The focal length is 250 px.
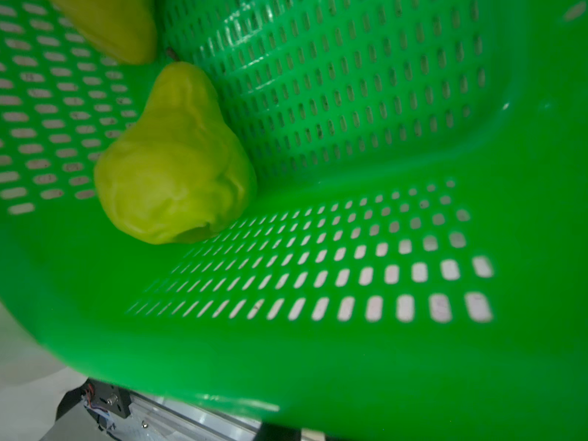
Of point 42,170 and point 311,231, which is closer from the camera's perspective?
point 311,231

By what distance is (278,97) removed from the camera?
0.155 metres

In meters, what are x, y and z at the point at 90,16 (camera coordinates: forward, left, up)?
(0.156, 0.123, 0.115)

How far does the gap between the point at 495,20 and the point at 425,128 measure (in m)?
0.048

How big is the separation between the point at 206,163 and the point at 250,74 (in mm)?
65

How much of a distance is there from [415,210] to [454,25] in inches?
3.28

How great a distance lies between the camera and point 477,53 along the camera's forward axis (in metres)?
0.109

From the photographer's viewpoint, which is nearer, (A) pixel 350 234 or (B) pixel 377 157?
(A) pixel 350 234

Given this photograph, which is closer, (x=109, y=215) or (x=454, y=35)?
(x=454, y=35)

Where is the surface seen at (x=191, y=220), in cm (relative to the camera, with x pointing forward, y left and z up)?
(13.6, 5.4, 0.0)

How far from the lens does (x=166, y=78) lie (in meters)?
0.156

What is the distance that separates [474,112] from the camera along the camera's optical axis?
0.115m

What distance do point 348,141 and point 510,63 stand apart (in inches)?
3.11

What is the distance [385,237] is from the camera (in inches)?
4.13

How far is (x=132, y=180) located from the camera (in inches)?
5.11

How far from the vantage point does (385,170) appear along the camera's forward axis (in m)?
0.138

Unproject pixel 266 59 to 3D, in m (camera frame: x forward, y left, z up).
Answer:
(0.152, 0.016, 0.092)

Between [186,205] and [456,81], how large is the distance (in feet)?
0.482

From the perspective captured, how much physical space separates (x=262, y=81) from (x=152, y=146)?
75 millimetres

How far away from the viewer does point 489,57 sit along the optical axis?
0.107 metres

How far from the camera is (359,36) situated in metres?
0.128
